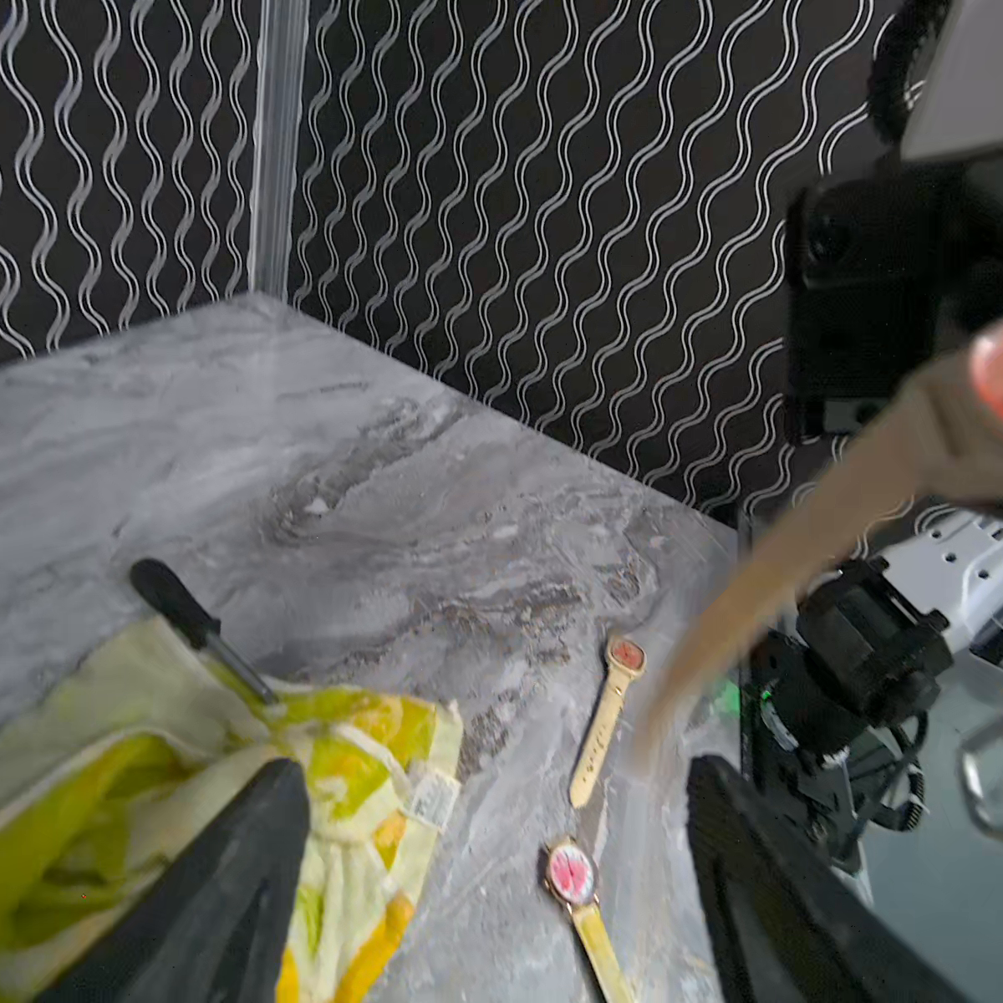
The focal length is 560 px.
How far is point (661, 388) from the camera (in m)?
0.71
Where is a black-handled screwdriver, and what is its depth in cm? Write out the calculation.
Position in the image: (155, 579)
Opposite edges: (136, 562), (275, 702)
Apparent size = √((275 − 136)² + (702 − 562)²) = 197 px
Real size ≈ 13.6 cm
Distance = focal length × real size / apparent size = 560 × 13.6 / 197 = 38.7 cm
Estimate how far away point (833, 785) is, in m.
0.42
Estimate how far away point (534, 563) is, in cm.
54.0
